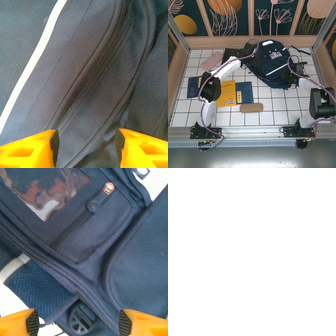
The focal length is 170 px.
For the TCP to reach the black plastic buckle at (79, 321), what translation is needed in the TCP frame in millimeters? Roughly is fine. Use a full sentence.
The hand-frame displacement from the fingertips to the black plastic buckle at (79, 321) is 2 millimeters to the right, 73 millimeters down and 64 millimeters forward.
